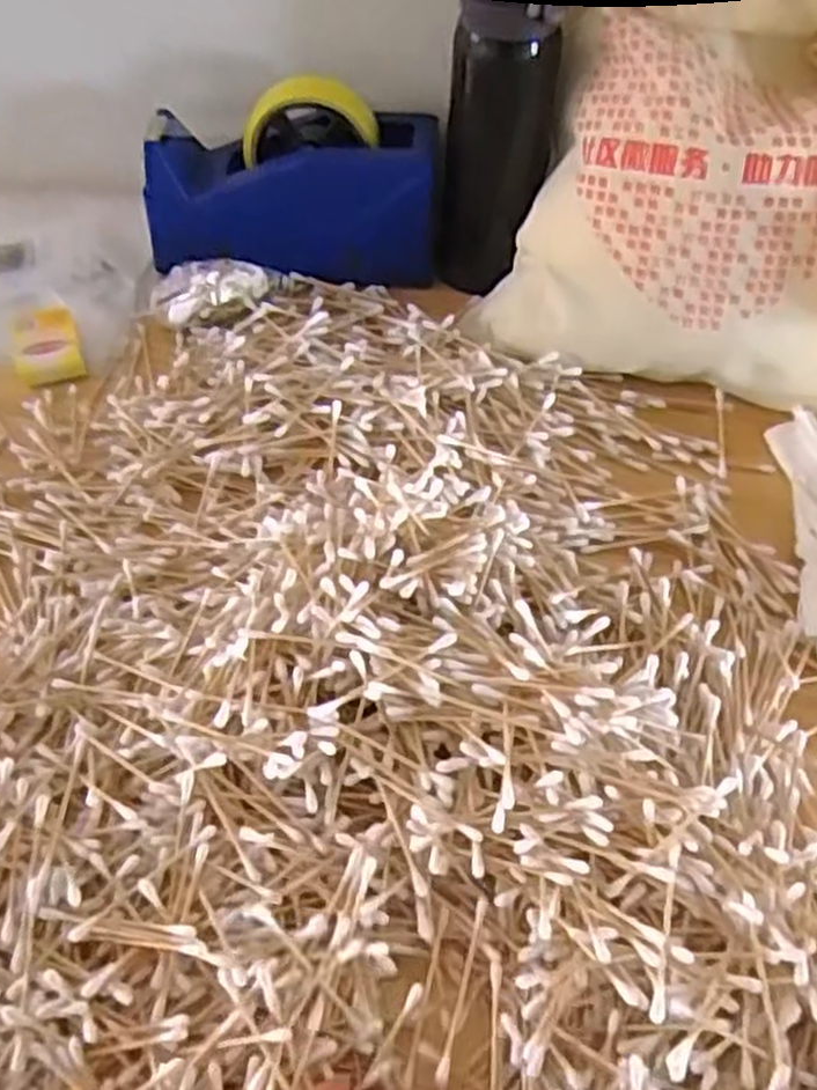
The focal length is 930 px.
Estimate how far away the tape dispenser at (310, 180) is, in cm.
63.6
